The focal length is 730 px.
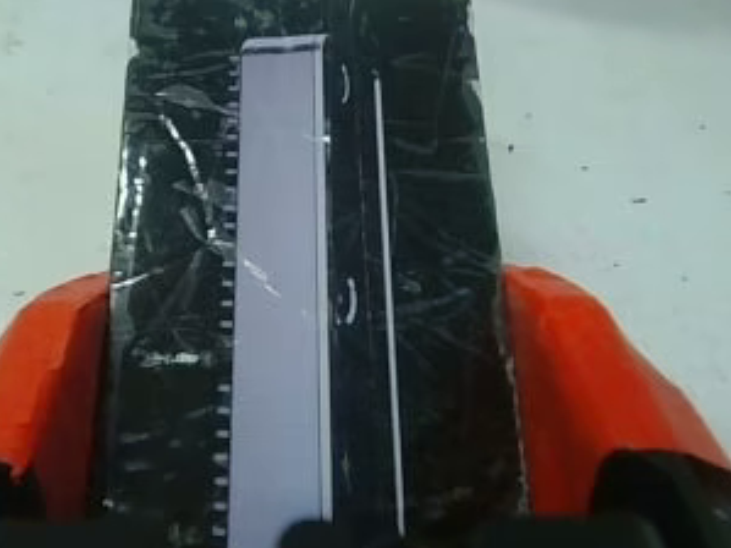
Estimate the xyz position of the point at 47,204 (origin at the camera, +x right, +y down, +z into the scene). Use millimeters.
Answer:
(-59, -13, 136)

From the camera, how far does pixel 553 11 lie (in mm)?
216

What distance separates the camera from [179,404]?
0.326ft

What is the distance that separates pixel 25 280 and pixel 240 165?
43 millimetres

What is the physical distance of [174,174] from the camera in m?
0.12

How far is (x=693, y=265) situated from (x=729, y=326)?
1.6 centimetres

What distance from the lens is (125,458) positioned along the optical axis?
0.310 ft

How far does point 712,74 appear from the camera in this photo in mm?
215

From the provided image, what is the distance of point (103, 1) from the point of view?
17.4 cm

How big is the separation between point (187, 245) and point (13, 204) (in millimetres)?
44

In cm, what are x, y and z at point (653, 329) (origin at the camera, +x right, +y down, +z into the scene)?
(5.8, 1.1, 15.1)

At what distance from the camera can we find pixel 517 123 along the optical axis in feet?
0.60

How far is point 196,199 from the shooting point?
117mm

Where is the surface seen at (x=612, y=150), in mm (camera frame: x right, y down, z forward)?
(58, -29, 184)

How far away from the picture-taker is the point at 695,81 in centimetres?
21.0
